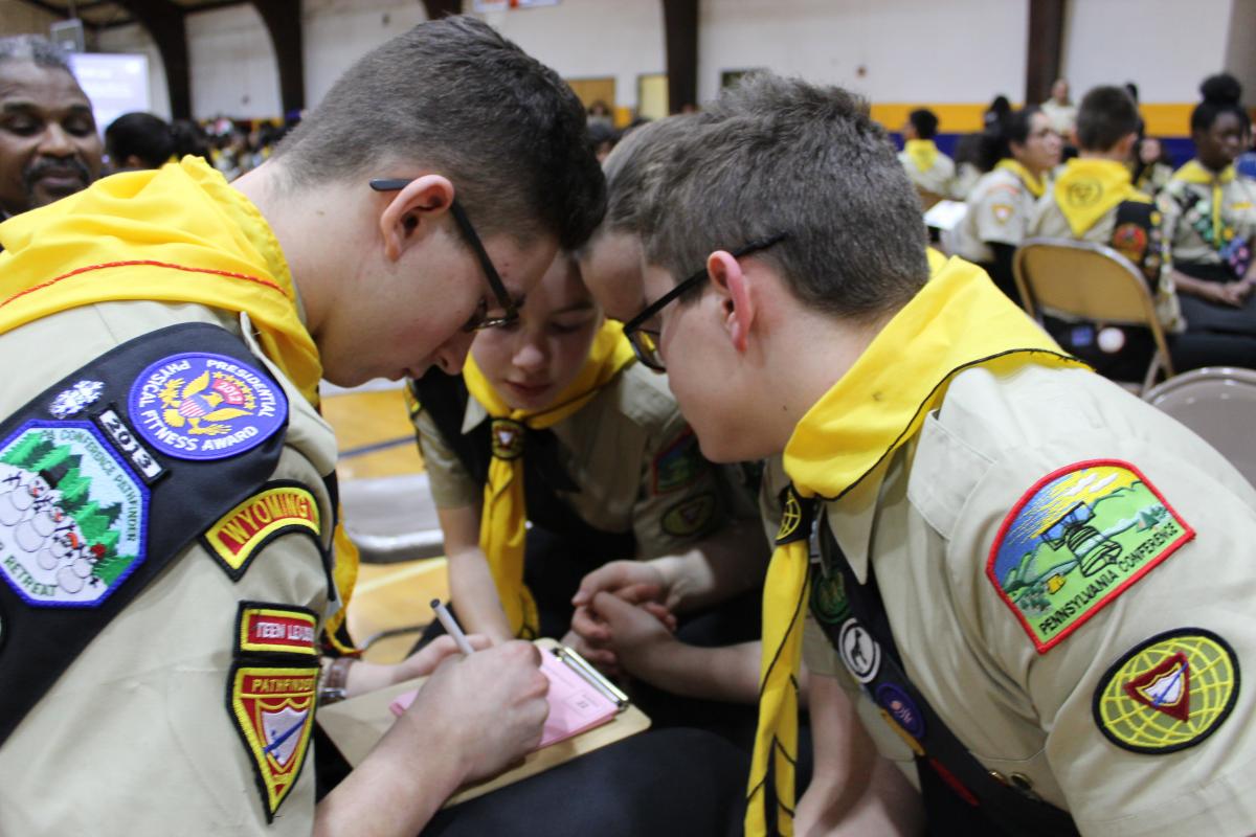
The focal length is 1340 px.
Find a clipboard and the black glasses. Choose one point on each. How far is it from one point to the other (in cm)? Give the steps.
Clipboard: at (379, 718), depth ~ 93.8 cm
Black glasses: at (651, 312), depth ~ 91.0 cm
Gap across the image ~ 34.1 cm
Depth gap = 93.8 - 91.0 = 2.8 cm
Distance = sqrt(gap across the image**2 + depth gap**2) = sqrt(34.1**2 + 2.8**2) = 34.2 cm
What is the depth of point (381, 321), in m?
0.84
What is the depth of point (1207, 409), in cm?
107.3
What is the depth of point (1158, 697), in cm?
68.5
